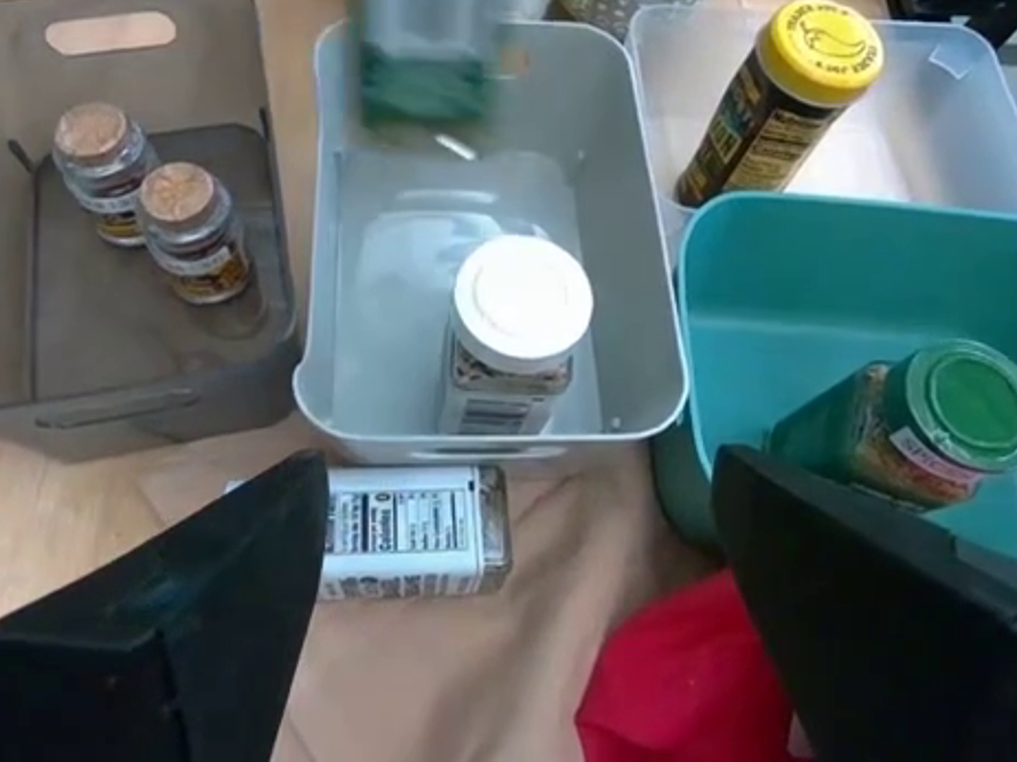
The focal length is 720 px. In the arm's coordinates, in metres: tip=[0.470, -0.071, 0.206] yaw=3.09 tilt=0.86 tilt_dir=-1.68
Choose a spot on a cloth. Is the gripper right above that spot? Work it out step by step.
Cloth: pixel (440, 681)
Where the gripper would land: (441, 650)
Offset right in the image ≈ 0.001 m
Offset up in the image ≈ -0.011 m
Image right, in the arm's axes = (cos(yaw), sin(yaw)) = (cos(3.09), sin(3.09)) = (-0.999, 0.052)
Image up, in the arm's axes = (-sin(yaw), cos(yaw)) = (-0.052, -0.999)
Move = offset right × image right + offset up × image up = 0.001 × (-0.999, 0.052) + (-0.011) × (-0.052, -0.999) = (0.000, 0.011) m
Goal = tip + move = (0.470, -0.071) + (0.000, 0.011) = (0.470, -0.060) m
Distance to move = √(0.000² + 0.011²) = 0.011 m
Lined up (within 0.02 m)? 0.011 < 0.02, so yes
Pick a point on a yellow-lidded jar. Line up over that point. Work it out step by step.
Yellow-lidded jar: pixel (811, 69)
Where the gripper would land: (441, 650)
Offset right in the image ≈ 0.141 m
Offset up in the image ≈ 0.205 m
Image right, in the arm's axes = (cos(yaw), sin(yaw)) = (cos(3.09), sin(3.09)) = (-0.999, 0.052)
Image up, in the arm's axes = (-sin(yaw), cos(yaw)) = (-0.052, -0.999)
Move = offset right × image right + offset up × image up = 0.141 × (-0.999, 0.052) + 0.205 × (-0.052, -0.999) = (-0.152, -0.197) m
Goal = tip + move = (0.470, -0.071) + (-0.152, -0.197) = (0.318, -0.268) m
Distance to move = √((-0.152)² + (-0.197)²) = 0.249 m
Lined up before the move (within 0.02 m)? 0.249 ≥ 0.02, so no
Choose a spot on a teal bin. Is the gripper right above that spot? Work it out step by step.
Teal bin: pixel (826, 282)
Where the gripper would land: (441, 650)
Offset right in the image ≈ 0.180 m
Offset up in the image ≈ 0.160 m
Image right, in the arm's axes = (cos(yaw), sin(yaw)) = (cos(3.09), sin(3.09)) = (-0.999, 0.052)
Image up, in the arm's axes = (-sin(yaw), cos(yaw)) = (-0.052, -0.999)
Move = offset right × image right + offset up × image up = 0.180 × (-0.999, 0.052) + 0.160 × (-0.052, -0.999) = (-0.188, -0.150) m
Goal = tip + move = (0.470, -0.071) + (-0.188, -0.150) = (0.282, -0.221) m
Distance to move = √((-0.188)² + (-0.150)²) = 0.241 m
Lined up (within 0.02 m)? 0.241 ≥ 0.02, so no
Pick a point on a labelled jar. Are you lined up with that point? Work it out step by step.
Labelled jar: pixel (104, 154)
Where the gripper would land: (441, 650)
Offset right in the image ≈ -0.148 m
Offset up in the image ≈ 0.186 m
Image right, in the arm's axes = (cos(yaw), sin(yaw)) = (cos(3.09), sin(3.09)) = (-0.999, 0.052)
Image up, in the arm's axes = (-sin(yaw), cos(yaw)) = (-0.052, -0.999)
Move = offset right × image right + offset up × image up = -0.148 × (-0.999, 0.052) + 0.186 × (-0.052, -0.999) = (0.138, -0.194) m
Goal = tip + move = (0.470, -0.071) + (0.138, -0.194) = (0.608, -0.265) m
Distance to move = √(0.138² + (-0.194)²) = 0.238 m
Lined up (within 0.02 m)? 0.238 ≥ 0.02, so no
